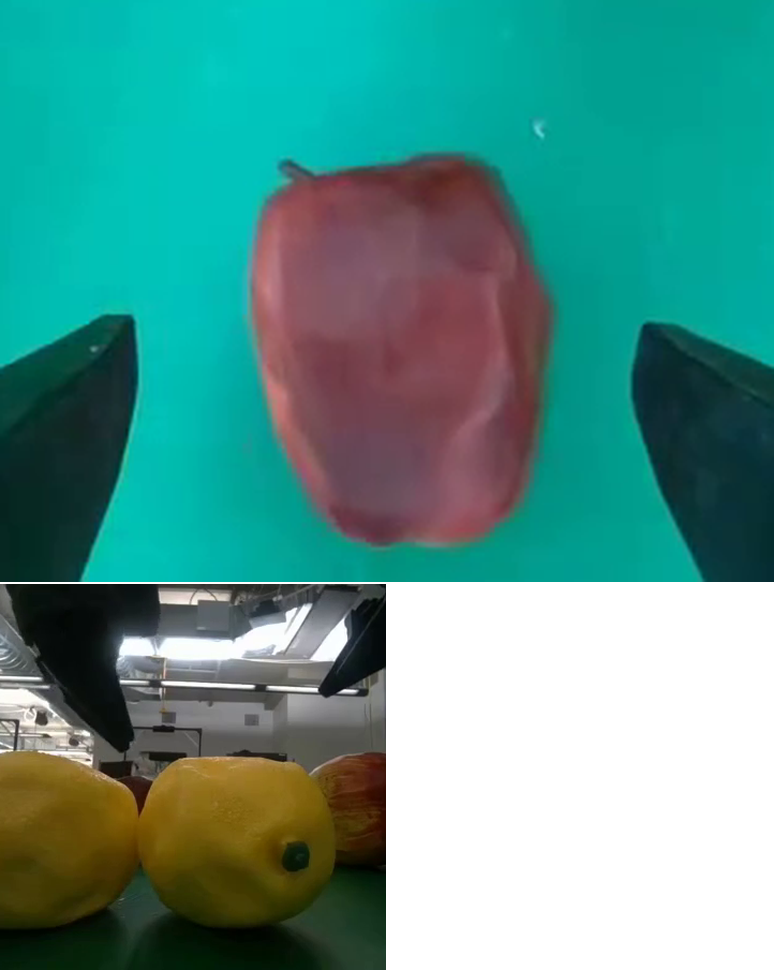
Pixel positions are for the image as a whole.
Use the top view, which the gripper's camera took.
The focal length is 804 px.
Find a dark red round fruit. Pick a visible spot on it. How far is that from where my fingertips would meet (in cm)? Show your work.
Where the fingertips would meet: pixel (368, 364), depth ≈ 11.0 cm
Dark red round fruit: pixel (399, 345), depth ≈ 15.2 cm
Ahead = object depth − fingertip depth = 15.2 − 11.0 = 4.2 cm
Right of the fingertips ≈ 1.0 cm
Down from the fingertips ≈ 0.4 cm
Distance = √(ahead² + right² + down²) = √(4.2² + 1.0² + 0.4²) = 4.3 cm
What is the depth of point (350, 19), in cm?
22.4
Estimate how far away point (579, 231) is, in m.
0.210
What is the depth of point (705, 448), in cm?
8.7
